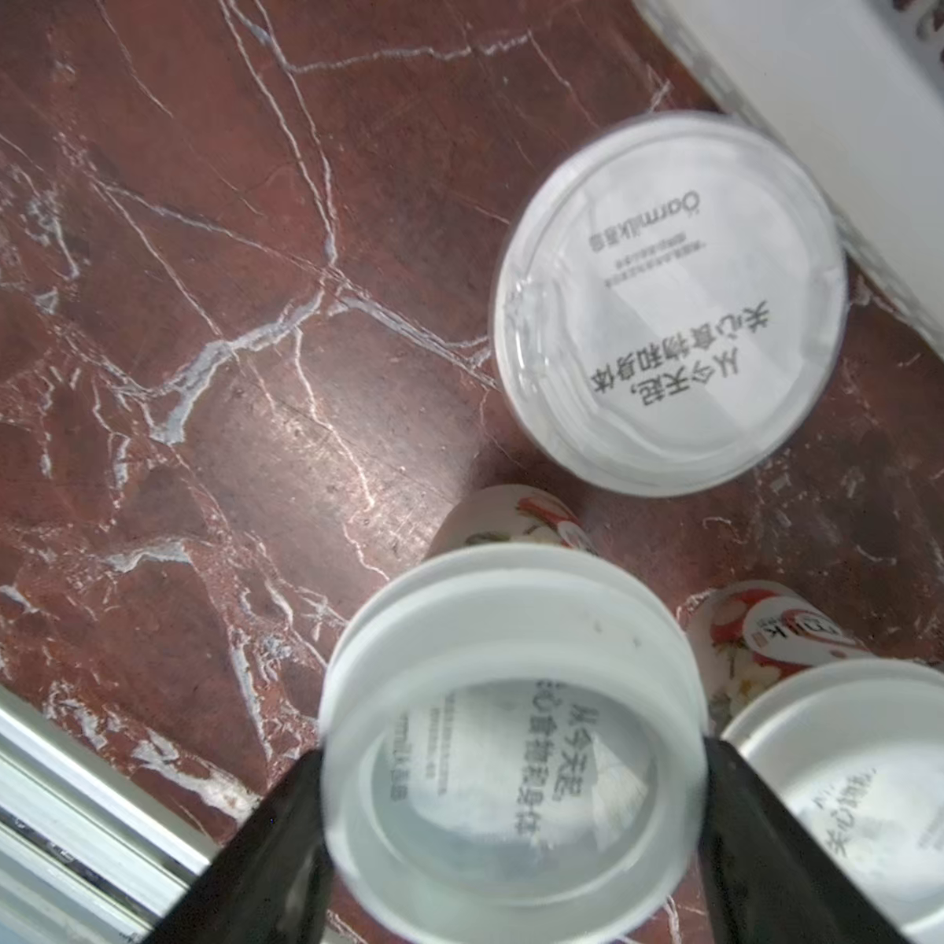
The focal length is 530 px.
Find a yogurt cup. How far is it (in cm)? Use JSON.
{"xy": [668, 300], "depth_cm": 11.1}
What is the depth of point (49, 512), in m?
0.187
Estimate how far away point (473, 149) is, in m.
0.154
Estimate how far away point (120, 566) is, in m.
0.192
